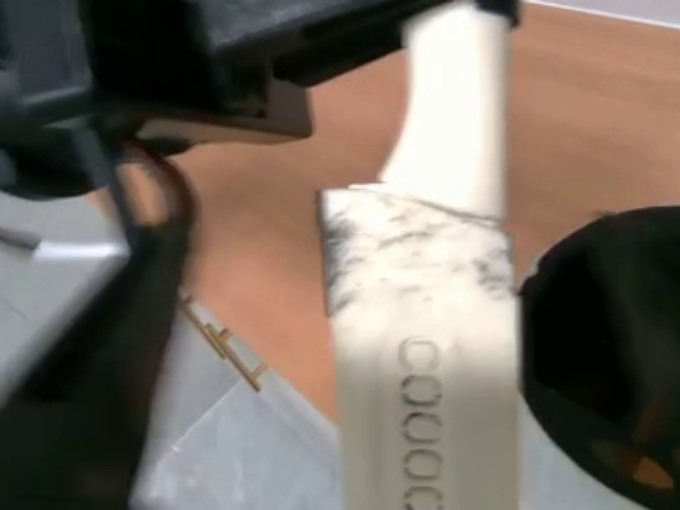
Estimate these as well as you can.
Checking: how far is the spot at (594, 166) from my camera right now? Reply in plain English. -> The camera is separated from the spot at (594, 166) by 56.9 centimetres.
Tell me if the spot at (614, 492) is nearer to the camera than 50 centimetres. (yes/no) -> Yes
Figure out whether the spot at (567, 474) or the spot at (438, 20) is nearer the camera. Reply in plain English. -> For the spot at (438, 20) versus the spot at (567, 474), closer to the camera is the spot at (438, 20).
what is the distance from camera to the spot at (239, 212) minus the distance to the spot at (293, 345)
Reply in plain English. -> Along the optical axis, the spot at (239, 212) is offset behind the spot at (293, 345) by 15.5 centimetres.
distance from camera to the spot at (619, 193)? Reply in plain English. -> Judging by eye, the spot at (619, 193) is 53.8 centimetres from the camera.
